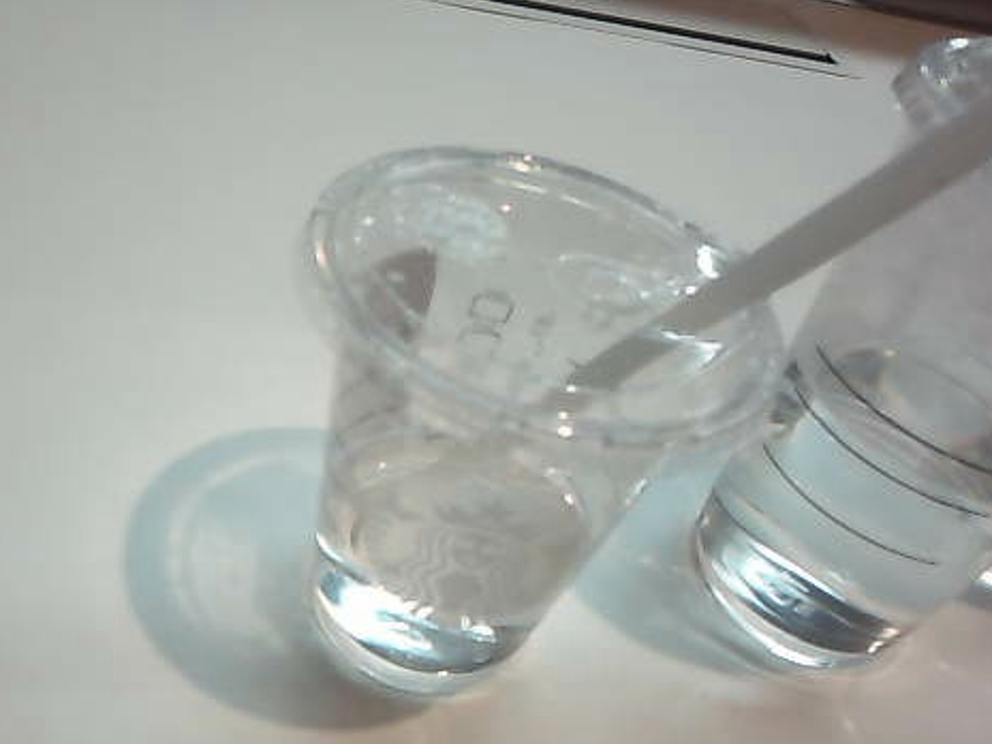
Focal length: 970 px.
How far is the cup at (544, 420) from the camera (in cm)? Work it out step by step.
Real size: about 10.2 cm
Edge pixels: (541, 160), (547, 613)
Size in pixels = sqrt((547 - 541)^2 + (613 - 160)^2) = 453 px
Depth = focal length * real size / size in pixels = 970 * 10.2 / 453 = 21.8 cm
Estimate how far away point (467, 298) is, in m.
0.206
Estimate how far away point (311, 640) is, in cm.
24.9
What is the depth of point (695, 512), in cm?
31.4
